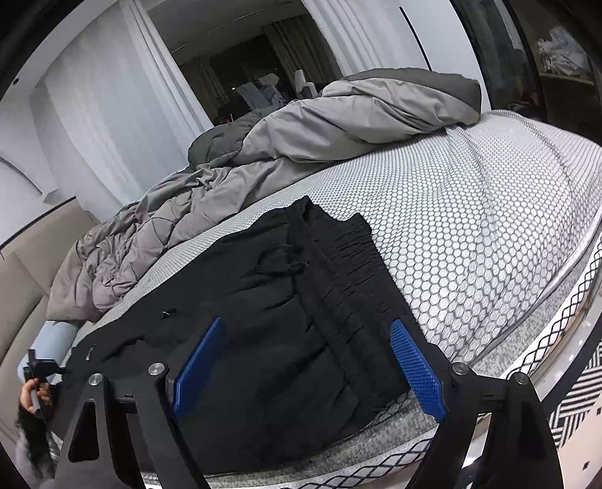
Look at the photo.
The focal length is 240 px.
[request] If I'm looking through this camera, how far away is the crumpled grey duvet seen at <336, 132> (m)? Number only.
[reply] 0.555
[request] Find the real distance, not the image one, between the crumpled grey duvet seen at <336, 132> and the spot at <114, 252>. [m] Number only.
[reply] 1.145
[request] From this vantage point, how far off is the spot at <359, 138> (m)? Number only.
[reply] 0.544
[request] Could you tell me how far apart the spot at <166, 243> and the spot at <359, 138> really are (m)? Number only.
[reply] 0.791
[request] How far away from the viewer does the spot at <114, 252> sit (m)? Number only.
[reply] 0.960
[request] Is the spot at <243, 88> nearer to the point the photo was taken from than the spot at <456, 102>?
[reply] No
[request] Quick one: depth of the spot at <156, 238> (m)? Number only.
[reply] 0.850
